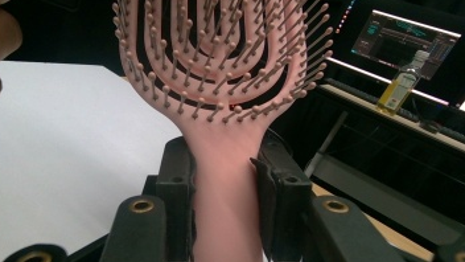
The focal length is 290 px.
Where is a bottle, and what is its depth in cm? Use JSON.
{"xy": [399, 87], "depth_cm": 108.1}
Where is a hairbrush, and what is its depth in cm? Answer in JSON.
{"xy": [225, 43], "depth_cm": 9.0}
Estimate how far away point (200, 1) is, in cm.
9.1
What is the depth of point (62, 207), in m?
0.229
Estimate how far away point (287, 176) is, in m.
0.077
